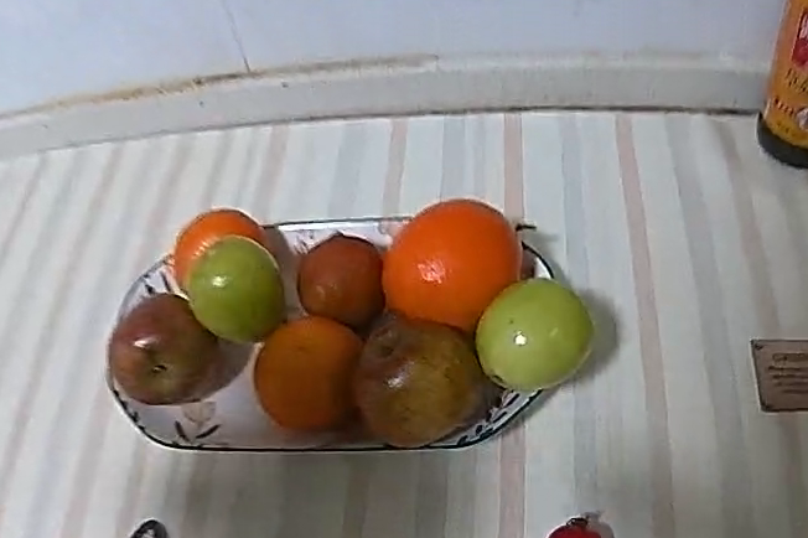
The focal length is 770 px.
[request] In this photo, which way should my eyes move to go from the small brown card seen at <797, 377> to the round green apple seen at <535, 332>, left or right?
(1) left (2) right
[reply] (1) left
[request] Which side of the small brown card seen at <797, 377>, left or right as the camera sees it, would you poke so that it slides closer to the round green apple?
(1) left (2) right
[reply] (2) right
